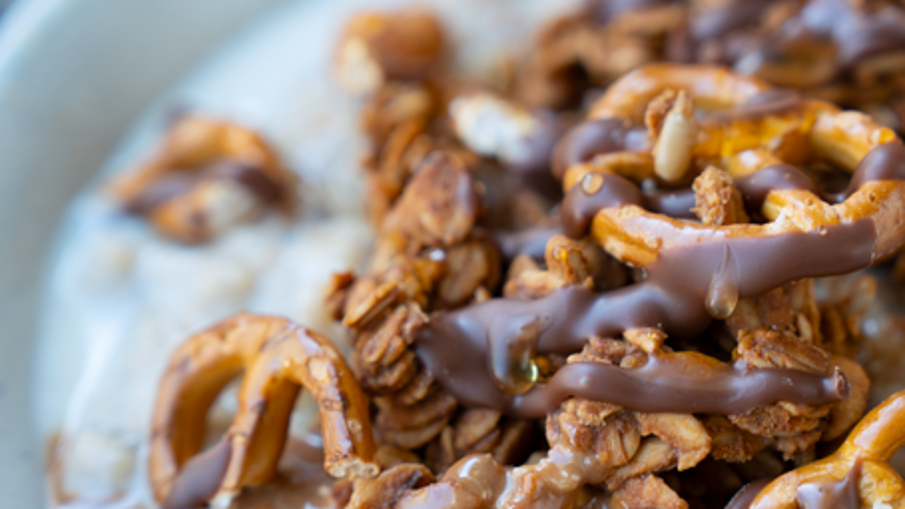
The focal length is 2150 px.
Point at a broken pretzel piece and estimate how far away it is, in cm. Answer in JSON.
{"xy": [256, 412], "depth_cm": 25.6}
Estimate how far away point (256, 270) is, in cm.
29.0
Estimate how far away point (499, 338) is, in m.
0.254
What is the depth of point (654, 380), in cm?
24.2
